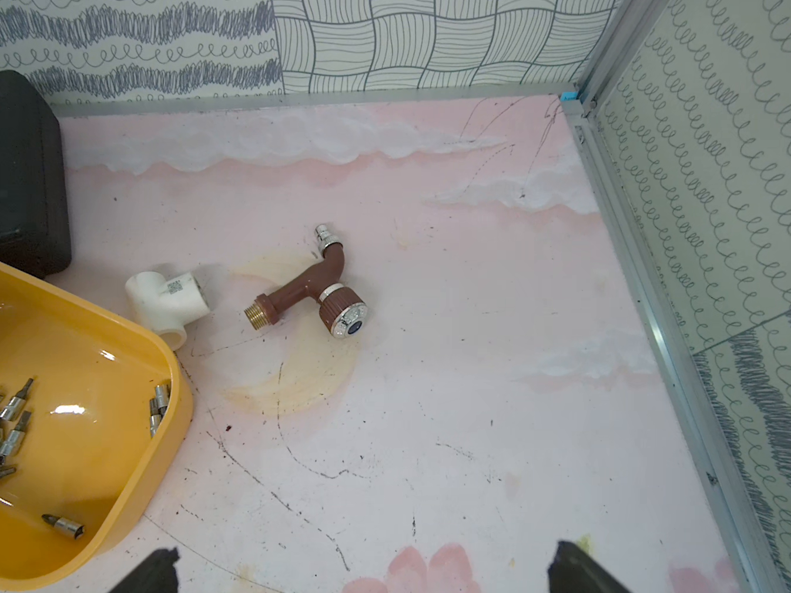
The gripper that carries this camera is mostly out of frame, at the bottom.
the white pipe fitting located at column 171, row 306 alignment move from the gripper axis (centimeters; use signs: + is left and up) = [+15.9, -3.5]
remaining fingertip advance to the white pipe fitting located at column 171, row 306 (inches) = 9.5
